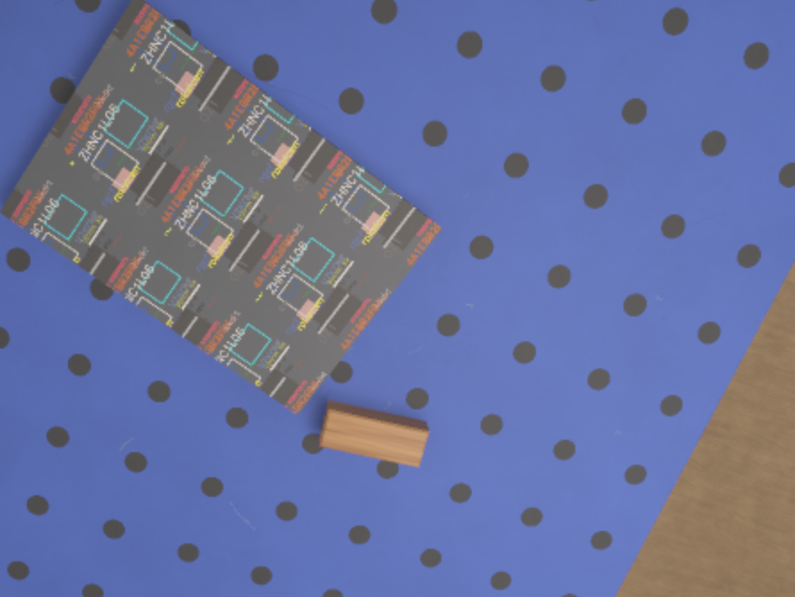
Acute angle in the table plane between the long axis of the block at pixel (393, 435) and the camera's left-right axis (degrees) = 15
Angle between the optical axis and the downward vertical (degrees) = 14
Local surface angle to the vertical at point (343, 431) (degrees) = 90
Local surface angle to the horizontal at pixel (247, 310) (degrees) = 0
